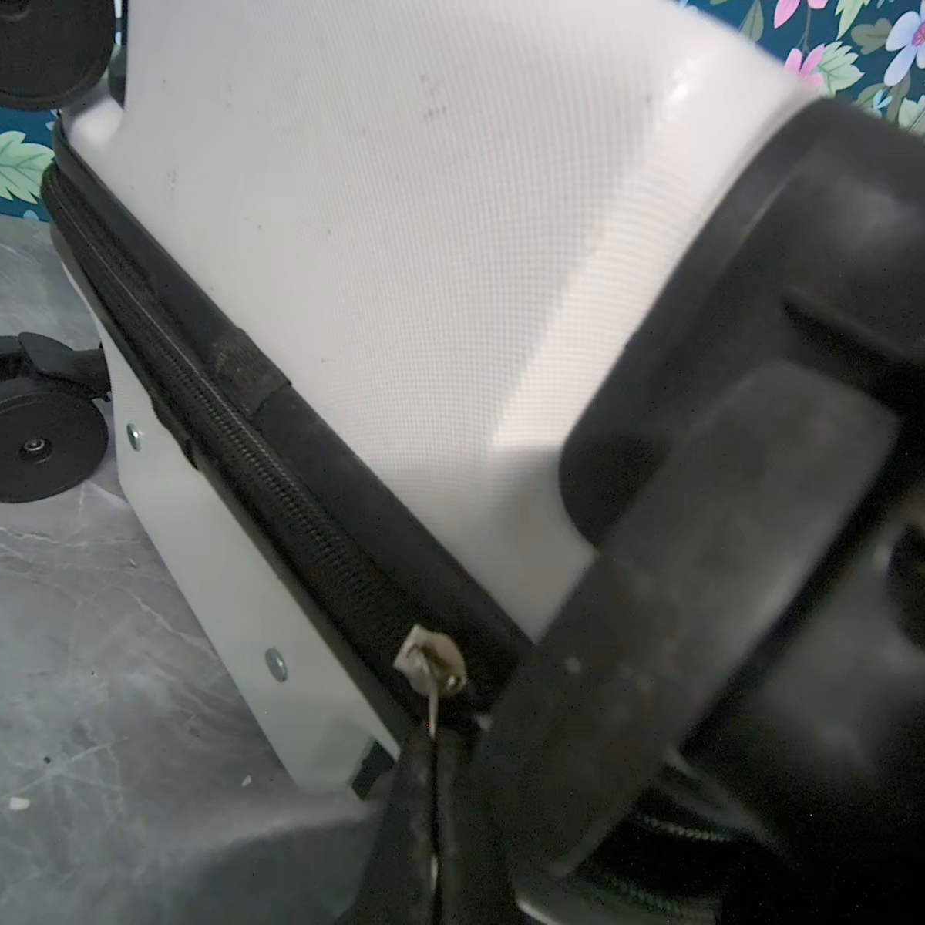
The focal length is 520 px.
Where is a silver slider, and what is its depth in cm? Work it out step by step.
Pixel: (432, 669)
Edge pixels: (394, 661), (454, 694)
Apparent size = √((454 − 394)² + (694 − 661)²) = 68 px
Actual size ≈ 1.4 cm
Depth = focal length × actual size ÷ apparent size = 520 × 1.4 ÷ 68 = 10.7 cm
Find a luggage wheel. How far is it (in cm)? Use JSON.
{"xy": [24, 436], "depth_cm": 23.7}
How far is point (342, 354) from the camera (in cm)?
12.2
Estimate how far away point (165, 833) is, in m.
0.179
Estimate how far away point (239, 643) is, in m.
0.199
